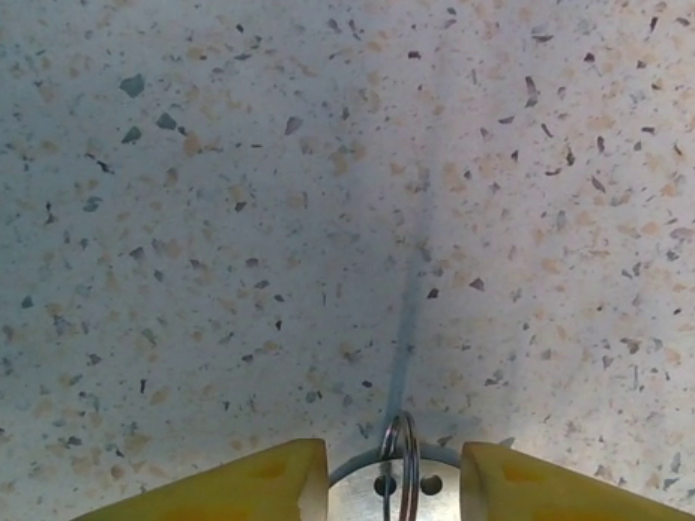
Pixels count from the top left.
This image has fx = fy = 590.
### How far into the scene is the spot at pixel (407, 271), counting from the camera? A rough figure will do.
0.11 meters

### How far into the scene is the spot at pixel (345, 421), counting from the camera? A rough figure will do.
0.11 meters

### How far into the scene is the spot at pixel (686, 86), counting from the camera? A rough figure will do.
0.11 meters

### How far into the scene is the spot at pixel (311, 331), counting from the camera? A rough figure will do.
0.11 meters

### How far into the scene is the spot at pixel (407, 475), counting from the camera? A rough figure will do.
0.11 meters

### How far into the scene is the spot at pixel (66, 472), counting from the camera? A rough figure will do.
0.11 meters

